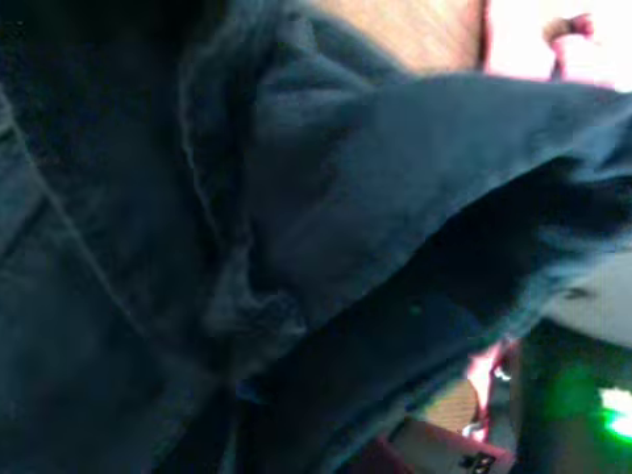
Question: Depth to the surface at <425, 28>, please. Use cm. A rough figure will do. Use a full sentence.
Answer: From the lens, the surface at <425, 28> is about 34 centimeters away.

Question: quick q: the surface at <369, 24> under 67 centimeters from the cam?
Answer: Yes.

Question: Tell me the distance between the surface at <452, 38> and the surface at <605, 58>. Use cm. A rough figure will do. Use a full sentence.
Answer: The distance of the surface at <452, 38> from the surface at <605, 58> is about 32 centimeters.

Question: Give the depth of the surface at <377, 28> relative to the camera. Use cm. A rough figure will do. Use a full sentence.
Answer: In this image, the depth of the surface at <377, 28> is roughly 31 centimeters.

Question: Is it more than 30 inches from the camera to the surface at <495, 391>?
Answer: No.

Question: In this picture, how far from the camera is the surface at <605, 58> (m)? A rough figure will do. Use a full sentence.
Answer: The camera is separated from the surface at <605, 58> by 0.56 meters.

